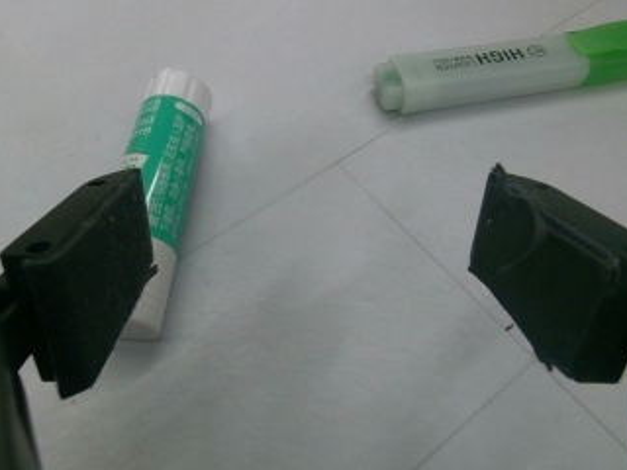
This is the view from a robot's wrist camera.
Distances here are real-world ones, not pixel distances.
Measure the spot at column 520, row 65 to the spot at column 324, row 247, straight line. They're about 10.7 centimetres apart.
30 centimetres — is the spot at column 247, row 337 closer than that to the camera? Yes
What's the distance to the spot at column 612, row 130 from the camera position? Somewhere near 17.3 centimetres.
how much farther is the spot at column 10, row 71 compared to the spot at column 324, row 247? Around 4.2 centimetres deeper.
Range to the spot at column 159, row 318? 12.2 centimetres, roughly.
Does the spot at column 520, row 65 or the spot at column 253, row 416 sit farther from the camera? The spot at column 520, row 65 is further away.
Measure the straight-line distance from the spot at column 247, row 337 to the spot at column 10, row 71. Close to 17.3 centimetres.
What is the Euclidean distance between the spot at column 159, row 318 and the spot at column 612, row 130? Roughly 18.1 centimetres in a straight line.
